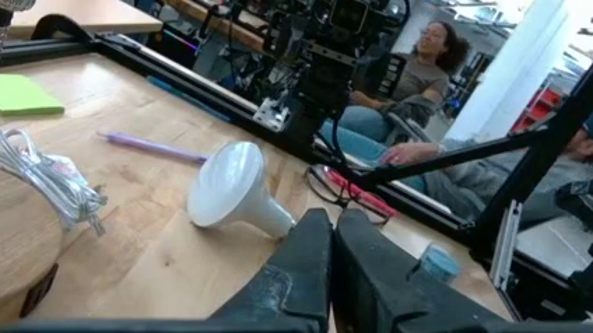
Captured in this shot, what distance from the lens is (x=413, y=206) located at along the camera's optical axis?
0.79 m

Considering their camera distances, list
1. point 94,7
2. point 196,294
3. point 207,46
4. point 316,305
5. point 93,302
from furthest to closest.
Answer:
point 207,46, point 94,7, point 196,294, point 93,302, point 316,305

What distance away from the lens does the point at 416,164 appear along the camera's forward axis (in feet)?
2.47

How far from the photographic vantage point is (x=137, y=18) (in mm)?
1196

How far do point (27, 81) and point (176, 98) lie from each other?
24.8 cm

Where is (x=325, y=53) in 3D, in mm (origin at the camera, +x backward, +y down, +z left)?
(-589, -147, -37)

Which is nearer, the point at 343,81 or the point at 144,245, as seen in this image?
the point at 144,245

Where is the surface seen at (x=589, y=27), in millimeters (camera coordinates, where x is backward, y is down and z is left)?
(-4142, -1285, -2703)

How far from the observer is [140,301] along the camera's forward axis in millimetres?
320

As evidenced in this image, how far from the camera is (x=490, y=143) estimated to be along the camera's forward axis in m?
0.74

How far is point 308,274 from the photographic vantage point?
71 mm

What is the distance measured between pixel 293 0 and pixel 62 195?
38.7cm

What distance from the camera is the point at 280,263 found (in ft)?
0.25

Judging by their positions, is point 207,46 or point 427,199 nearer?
point 427,199

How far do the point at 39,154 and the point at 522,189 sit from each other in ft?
2.28

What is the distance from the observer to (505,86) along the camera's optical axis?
4247mm

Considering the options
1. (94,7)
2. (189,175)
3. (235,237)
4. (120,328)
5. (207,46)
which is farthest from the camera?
(207,46)

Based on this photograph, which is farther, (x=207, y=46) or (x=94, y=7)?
(x=207, y=46)

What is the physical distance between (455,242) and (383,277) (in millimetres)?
760

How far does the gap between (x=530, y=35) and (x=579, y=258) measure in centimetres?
385.2

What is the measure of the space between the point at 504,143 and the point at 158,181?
544 millimetres

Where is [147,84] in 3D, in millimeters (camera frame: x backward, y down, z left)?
(-714, -130, 237)

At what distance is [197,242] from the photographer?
16.29 inches
